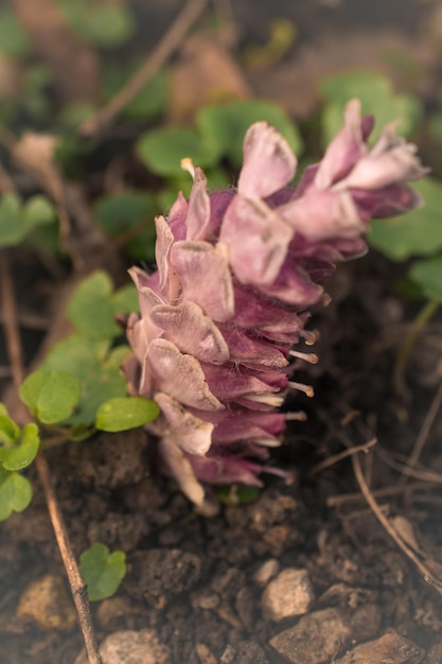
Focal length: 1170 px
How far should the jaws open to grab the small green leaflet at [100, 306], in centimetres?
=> 1.1
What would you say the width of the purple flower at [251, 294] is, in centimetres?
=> 2.4
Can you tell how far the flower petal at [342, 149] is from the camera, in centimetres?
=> 14.8
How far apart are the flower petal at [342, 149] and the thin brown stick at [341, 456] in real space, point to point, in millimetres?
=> 66
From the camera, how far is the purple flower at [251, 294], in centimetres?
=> 15.9
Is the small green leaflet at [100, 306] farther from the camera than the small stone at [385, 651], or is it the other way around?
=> small green leaflet
